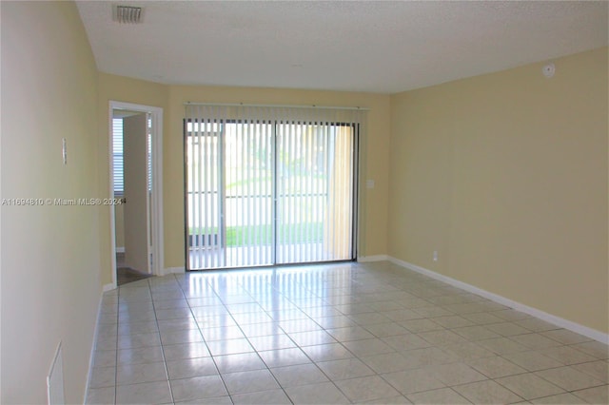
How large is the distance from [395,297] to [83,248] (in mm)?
3428

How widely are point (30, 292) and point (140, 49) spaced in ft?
10.7

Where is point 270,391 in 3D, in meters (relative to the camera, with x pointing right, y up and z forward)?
(-0.22, -1.25, 3.23)

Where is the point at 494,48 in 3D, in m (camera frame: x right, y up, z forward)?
(1.60, 1.31, 4.11)

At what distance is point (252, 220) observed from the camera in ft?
22.1

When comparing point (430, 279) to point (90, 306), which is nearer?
point (90, 306)

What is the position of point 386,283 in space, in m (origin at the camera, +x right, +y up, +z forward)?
(1.03, -1.02, 6.08)

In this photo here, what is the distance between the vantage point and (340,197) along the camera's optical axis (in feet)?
23.5

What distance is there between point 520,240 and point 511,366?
166 cm

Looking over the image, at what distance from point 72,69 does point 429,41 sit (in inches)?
103

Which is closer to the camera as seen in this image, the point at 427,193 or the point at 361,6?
the point at 361,6

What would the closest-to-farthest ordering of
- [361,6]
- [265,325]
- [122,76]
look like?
[361,6] < [265,325] < [122,76]

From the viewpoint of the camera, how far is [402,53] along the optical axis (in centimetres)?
438

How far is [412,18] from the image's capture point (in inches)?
129

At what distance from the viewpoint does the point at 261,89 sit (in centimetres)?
662

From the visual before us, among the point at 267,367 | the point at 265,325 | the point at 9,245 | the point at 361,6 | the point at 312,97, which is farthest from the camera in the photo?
the point at 312,97

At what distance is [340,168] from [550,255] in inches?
128

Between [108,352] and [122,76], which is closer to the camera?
[108,352]

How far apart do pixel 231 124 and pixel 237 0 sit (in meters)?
3.60

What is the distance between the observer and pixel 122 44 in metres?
4.12

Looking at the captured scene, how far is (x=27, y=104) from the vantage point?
5.12 feet

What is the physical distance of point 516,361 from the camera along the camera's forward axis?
12.2 ft

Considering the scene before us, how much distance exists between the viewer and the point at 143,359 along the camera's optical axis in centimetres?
371
